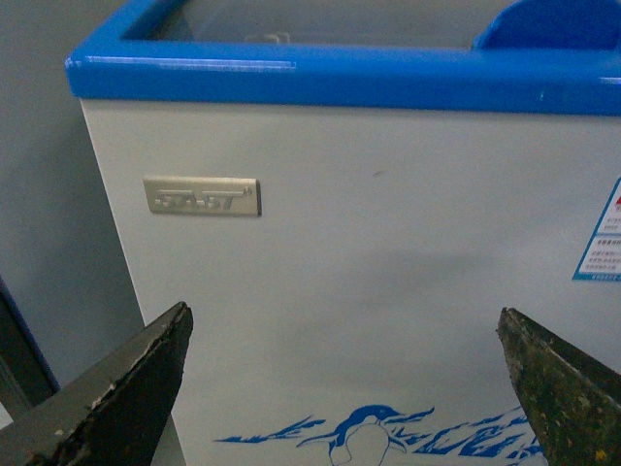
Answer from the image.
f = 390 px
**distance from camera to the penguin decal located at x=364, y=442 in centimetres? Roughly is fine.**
36 cm

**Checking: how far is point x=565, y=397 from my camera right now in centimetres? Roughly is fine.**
8 cm

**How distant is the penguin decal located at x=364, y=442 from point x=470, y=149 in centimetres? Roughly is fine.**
28 cm

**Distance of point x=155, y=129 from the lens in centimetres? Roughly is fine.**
22 cm

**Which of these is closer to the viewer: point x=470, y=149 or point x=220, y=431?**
point x=470, y=149

